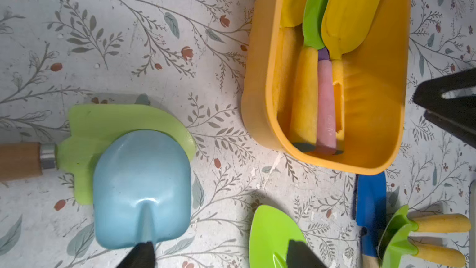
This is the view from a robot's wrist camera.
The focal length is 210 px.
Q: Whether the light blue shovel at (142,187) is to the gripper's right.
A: no
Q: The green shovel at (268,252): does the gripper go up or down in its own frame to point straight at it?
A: down
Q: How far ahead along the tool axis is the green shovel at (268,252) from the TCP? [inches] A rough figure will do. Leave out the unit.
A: 3
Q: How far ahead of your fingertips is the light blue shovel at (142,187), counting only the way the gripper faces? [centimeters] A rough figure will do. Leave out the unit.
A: 6
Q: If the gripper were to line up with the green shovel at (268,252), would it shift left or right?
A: right
